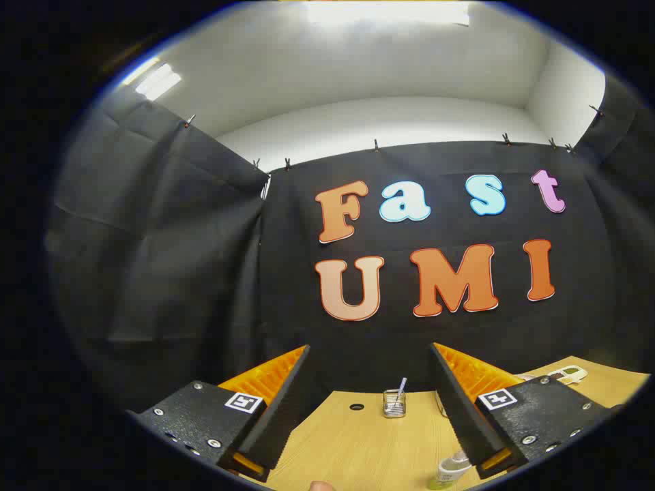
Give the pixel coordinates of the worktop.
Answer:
(365,444)

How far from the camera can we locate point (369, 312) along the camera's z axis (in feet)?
2.667

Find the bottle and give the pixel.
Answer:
[450,470]

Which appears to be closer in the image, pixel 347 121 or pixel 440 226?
pixel 440 226

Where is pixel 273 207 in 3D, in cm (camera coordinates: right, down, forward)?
(-30.1, -23.5, 118.6)

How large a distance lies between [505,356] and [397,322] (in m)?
0.493

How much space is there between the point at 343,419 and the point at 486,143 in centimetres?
159.9

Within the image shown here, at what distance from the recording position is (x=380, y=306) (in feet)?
2.641

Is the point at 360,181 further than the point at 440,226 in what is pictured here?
Yes

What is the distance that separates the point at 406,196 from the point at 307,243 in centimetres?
50.9

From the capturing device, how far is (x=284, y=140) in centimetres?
163.5

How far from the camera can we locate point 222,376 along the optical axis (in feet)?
2.329

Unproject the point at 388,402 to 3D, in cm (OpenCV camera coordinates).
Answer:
(15.9, 56.2, 51.1)

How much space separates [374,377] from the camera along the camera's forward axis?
2.355 feet

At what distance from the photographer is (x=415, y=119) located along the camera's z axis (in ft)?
4.449

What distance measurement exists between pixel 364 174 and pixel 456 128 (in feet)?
3.128

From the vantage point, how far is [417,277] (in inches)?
31.08

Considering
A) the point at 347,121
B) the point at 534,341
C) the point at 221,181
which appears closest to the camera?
the point at 534,341

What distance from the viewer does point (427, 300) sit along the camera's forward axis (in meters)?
0.744
